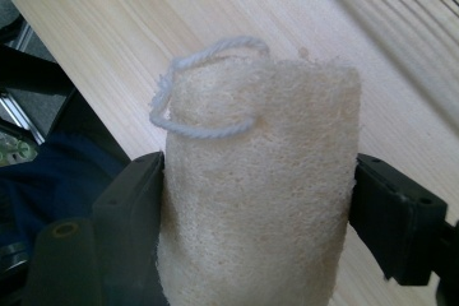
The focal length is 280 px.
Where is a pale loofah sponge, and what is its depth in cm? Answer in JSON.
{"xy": [260, 181], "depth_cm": 7.2}
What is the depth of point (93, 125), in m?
0.348
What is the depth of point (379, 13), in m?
0.148
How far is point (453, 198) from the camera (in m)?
0.150
